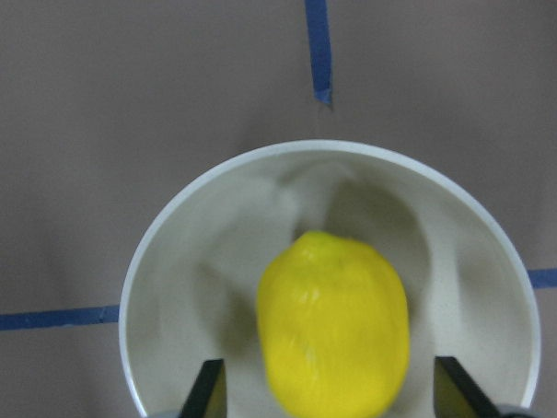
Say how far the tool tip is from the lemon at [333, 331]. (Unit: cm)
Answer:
1.6
